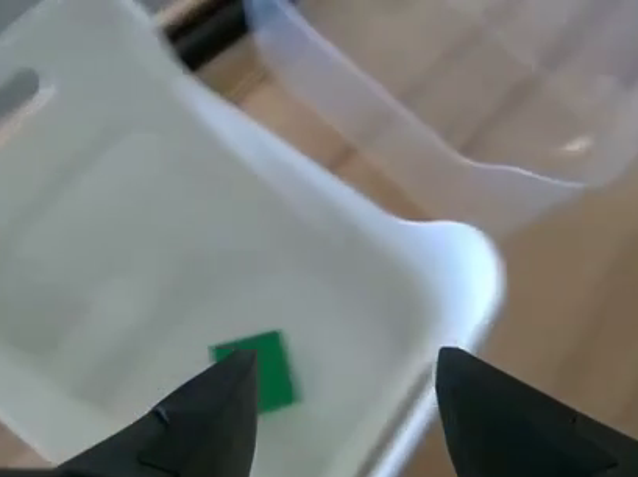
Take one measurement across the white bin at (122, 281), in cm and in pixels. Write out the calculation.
Physical size ≈ 16.5 cm
Edge pixels: (30, 444), (247, 117)
Size in pixels = √((247 − 30)² + (444 − 117)²) = 392 px
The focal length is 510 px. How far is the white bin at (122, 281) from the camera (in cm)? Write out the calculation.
Distance from the camera = focal length × physical size / size in pixels = 510 × 16.5 / 392 = 21.5 cm
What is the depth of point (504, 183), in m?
0.208
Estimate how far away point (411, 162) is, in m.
0.252
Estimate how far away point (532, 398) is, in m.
0.081
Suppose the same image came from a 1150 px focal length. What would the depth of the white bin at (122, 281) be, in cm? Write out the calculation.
Distance from the camera = focal length × physical size / size in pixels = 1150 × 16.5 / 392 = 48.4 cm
